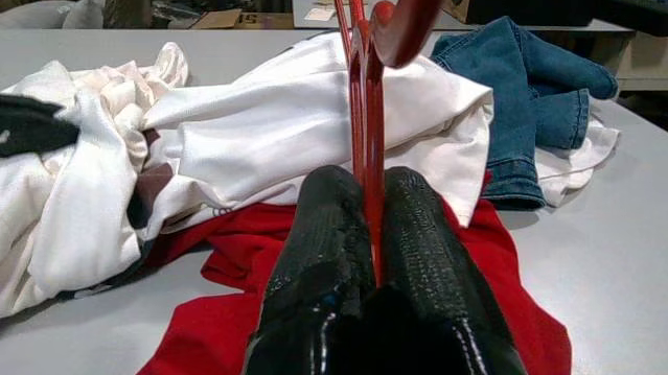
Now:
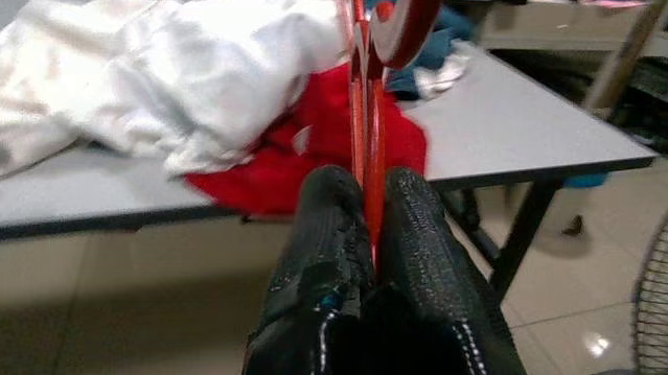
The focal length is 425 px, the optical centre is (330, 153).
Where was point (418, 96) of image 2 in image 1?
[542, 202]
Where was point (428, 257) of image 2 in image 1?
on the gripper
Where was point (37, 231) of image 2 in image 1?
out of view
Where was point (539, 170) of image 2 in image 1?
out of view
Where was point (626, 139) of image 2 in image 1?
out of view
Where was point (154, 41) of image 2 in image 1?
[121, 138]
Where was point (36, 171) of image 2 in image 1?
out of view
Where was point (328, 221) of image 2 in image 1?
on the gripper
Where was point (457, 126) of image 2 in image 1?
[614, 267]
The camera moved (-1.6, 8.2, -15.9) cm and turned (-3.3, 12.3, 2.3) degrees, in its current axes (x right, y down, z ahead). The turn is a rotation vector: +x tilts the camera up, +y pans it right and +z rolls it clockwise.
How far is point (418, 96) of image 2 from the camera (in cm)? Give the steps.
Match in image 1: (542, 202)
Lens distortion: small
Without the rotation = (542, 202) rotated by (3.3, -12.3, -2.3) degrees = (438, 168)
Parallax in y = 168 - 96 = 72 px
Pixels from centre = 168 - 153 = 15 px
Depth = (focal length * move down - pixels from centre * move ahead) / parallax = (425 * 8.2 - 15 * (-15.9)) / 72 = (3485 - (-238.5)) / 72 = 3723.5 / 72 = 51.7 cm
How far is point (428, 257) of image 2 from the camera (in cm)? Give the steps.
Match in image 1: it moves with the camera, so can't triangulate
Estimated depth ≈ 6.4 cm
